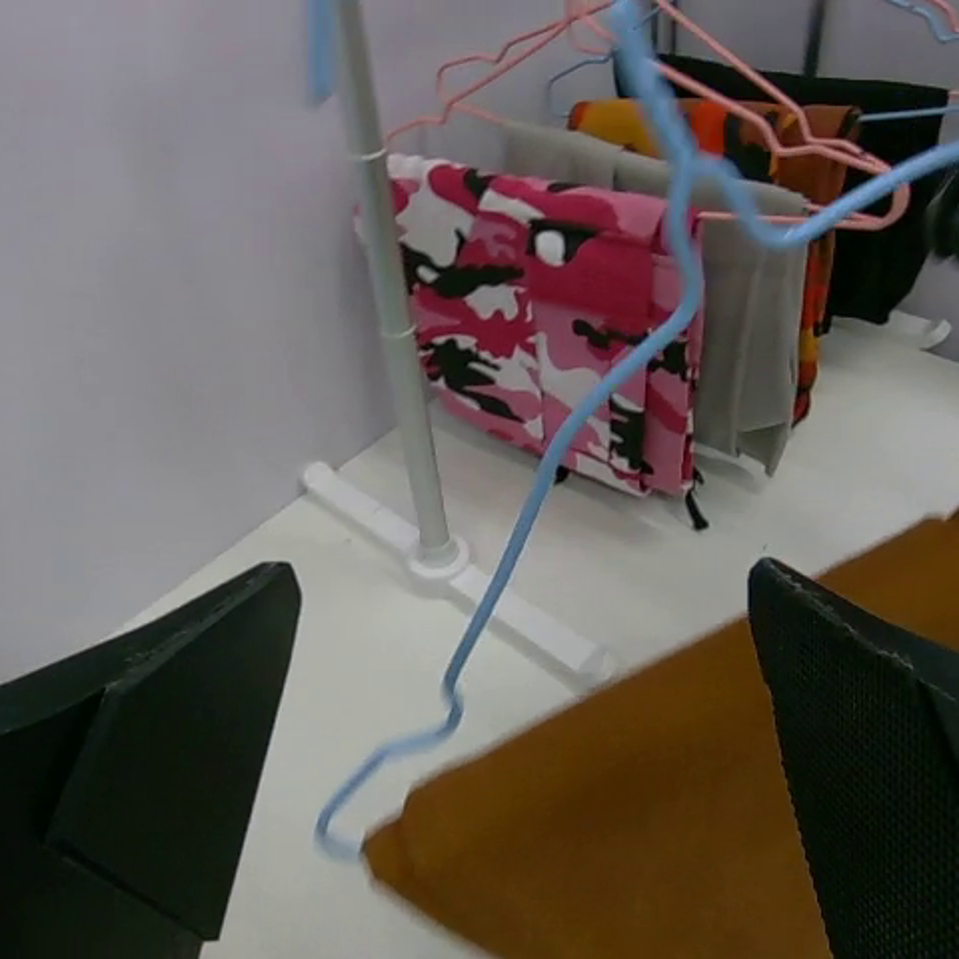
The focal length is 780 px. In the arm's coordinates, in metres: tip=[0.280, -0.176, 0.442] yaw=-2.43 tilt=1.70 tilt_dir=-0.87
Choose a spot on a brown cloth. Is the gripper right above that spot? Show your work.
Brown cloth: at (622, 830)
Spot straight below the gripper: (573, 852)
Offset right in the picture ≈ 0.015 m
Offset up in the picture ≈ 0.005 m
Picture right, in the arm's axes = (cos(yaw), sin(yaw)) = (cos(-2.43), sin(-2.43)) = (-0.757, -0.653)
Picture up, in the arm's axes = (-sin(yaw), cos(yaw)) = (0.653, -0.757)
Move = offset right · picture right + offset up · picture up = 0.015 · (-0.757, -0.653) + 0.005 · (0.653, -0.757) = (-0.008, -0.014) m
New position = tip + move = (0.280, -0.176) + (-0.008, -0.014) = (0.272, -0.190) m
Distance to move = √((-0.008)² + (-0.014)²) = 0.016 m
Lined up (within 0.02 m)? 0.016 < 0.02, so yes
